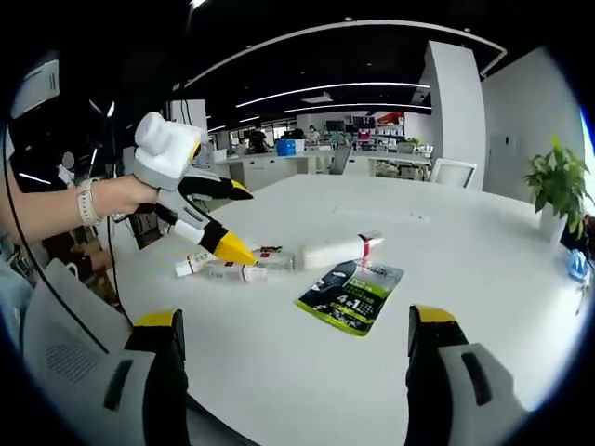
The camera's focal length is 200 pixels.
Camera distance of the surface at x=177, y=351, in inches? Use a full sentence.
The distance from the camera to the surface at x=177, y=351 is 2.5 in.
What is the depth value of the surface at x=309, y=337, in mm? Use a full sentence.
The distance between the lens and the surface at x=309, y=337 is 212 mm.
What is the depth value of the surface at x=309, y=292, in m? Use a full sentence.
The surface at x=309, y=292 sits 0.289 m from the camera.
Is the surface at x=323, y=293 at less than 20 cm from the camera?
No
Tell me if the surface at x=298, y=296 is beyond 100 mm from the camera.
Yes
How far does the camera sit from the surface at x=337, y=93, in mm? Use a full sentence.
The surface at x=337, y=93 has a depth from the camera of 4667 mm.
